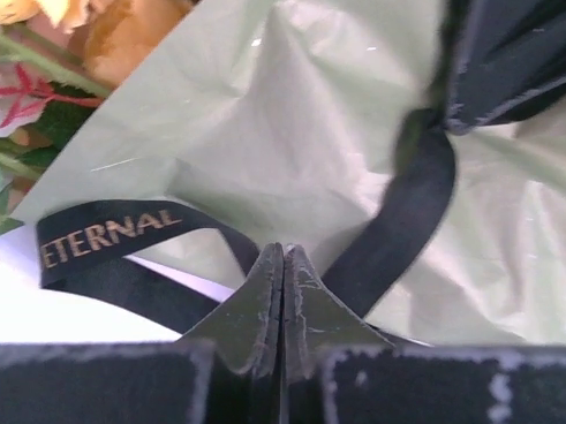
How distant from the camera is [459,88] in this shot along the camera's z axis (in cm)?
19.8

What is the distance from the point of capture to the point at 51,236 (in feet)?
0.646

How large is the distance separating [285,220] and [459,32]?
10.2cm

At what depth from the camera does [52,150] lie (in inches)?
8.37

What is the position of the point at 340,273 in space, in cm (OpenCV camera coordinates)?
(2.4, 2.5, 20.6)

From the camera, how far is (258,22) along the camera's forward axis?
17.3 centimetres

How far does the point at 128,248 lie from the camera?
19.4 cm

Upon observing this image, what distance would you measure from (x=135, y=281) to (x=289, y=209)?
94 millimetres

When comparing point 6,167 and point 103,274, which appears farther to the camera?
point 103,274

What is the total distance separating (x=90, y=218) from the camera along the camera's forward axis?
7.75 inches

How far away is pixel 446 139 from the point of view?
0.677ft

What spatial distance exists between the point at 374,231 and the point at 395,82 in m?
0.062

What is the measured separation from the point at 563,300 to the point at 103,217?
20.3cm

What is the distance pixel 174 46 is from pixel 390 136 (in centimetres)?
8.9

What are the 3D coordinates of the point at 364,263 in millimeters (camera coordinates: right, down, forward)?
(33, 21, 202)

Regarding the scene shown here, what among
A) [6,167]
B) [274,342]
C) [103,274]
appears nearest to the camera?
[274,342]

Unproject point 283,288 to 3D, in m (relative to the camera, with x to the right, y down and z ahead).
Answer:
(0.000, 0.016, 0.108)

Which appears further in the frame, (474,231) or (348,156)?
(474,231)

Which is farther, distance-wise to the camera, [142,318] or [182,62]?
[142,318]

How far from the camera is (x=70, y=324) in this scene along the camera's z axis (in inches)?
10.04

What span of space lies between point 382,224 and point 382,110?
0.046 metres

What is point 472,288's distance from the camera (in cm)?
21.0

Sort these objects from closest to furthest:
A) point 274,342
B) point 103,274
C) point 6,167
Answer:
point 274,342 < point 6,167 < point 103,274
